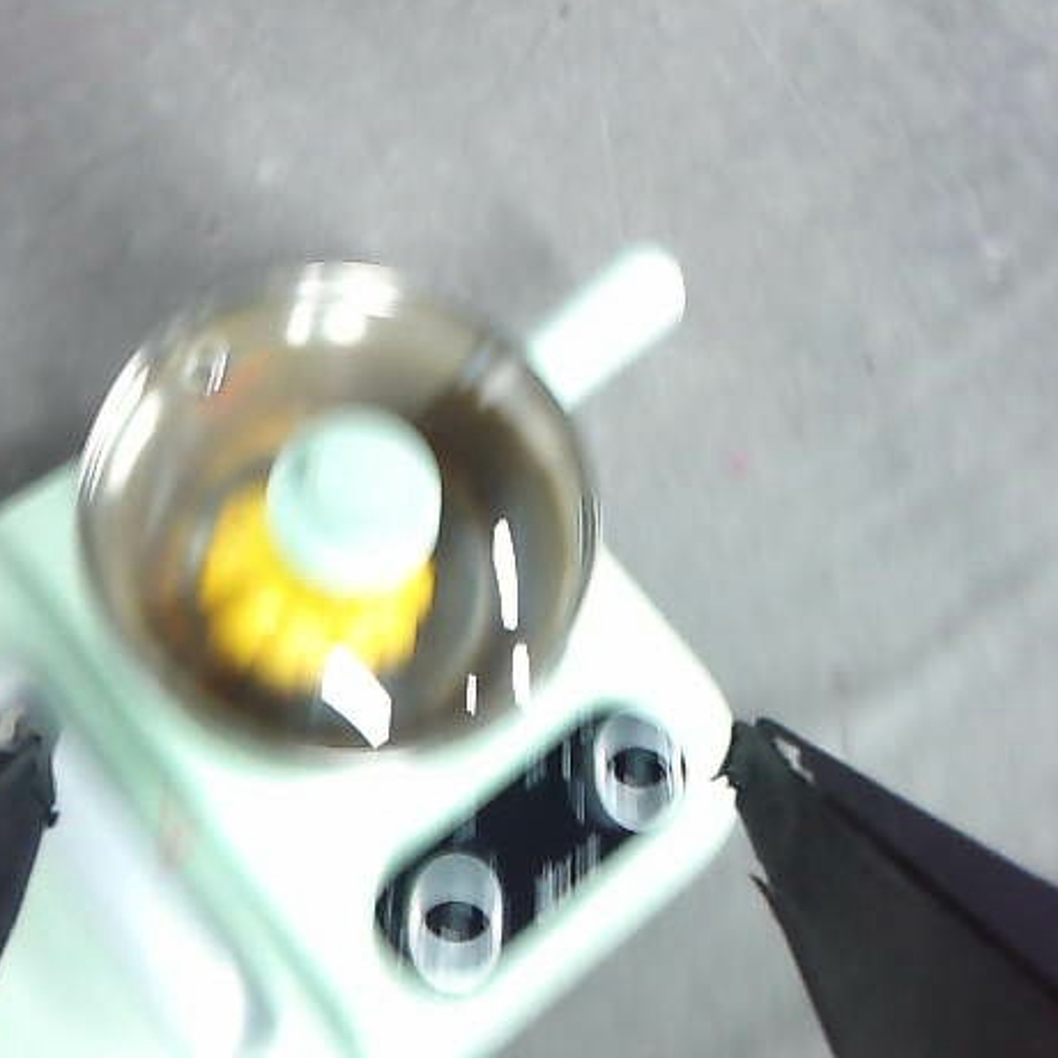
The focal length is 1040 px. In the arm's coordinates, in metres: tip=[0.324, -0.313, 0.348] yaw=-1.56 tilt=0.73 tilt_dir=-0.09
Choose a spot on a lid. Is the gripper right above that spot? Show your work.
Lid: pixel (336, 504)
Going straight down, the gripper lands at: (333, 856)
Offset right in the picture ≈ -0.005 m
Offset up in the picture ≈ 0.082 m
Picture right, in the arm's axes = (cos(yaw), sin(yaw)) = (cos(-1.56), sin(-1.56)) = (0.011, -1.000)
Picture up, in the arm's axes = (-sin(yaw), cos(yaw)) = (1.000, 0.011)
Move = offset right × picture right + offset up × picture up = -0.005 × (0.011, -1.000) + 0.082 × (1.000, 0.011) = (0.082, 0.006) m
New position = tip + move = (0.324, -0.313) + (0.082, 0.006) = (0.406, -0.307) m
Length of the move = √(0.082² + 0.006²) = 0.082 m
Lined up (within 0.02 m)? 0.082 ≥ 0.02, so no
